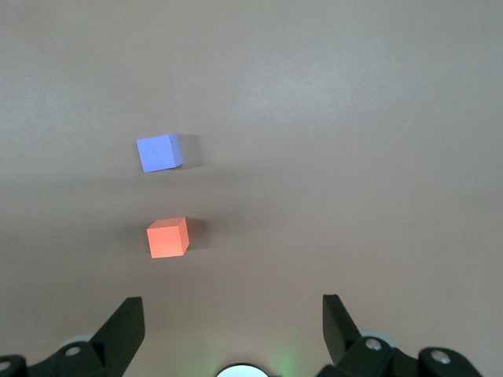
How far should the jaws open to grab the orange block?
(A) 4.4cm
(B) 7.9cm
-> (B)
